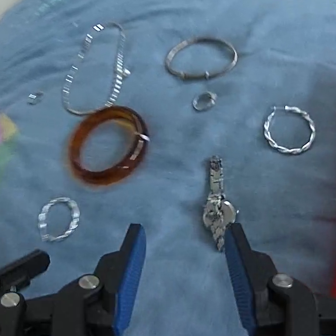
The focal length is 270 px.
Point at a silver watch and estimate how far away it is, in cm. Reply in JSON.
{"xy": [216, 204], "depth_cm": 17.6}
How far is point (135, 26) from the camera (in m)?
0.31
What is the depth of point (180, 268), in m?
0.16
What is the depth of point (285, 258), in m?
0.15
